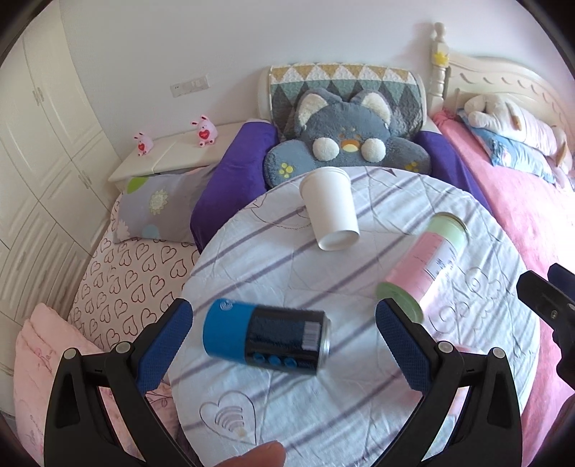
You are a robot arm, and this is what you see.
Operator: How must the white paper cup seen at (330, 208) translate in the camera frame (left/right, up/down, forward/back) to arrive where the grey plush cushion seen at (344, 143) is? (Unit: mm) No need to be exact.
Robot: Right: 167 millimeters, then up: 302 millimeters, then forward: 471 millimeters
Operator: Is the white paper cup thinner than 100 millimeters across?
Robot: Yes
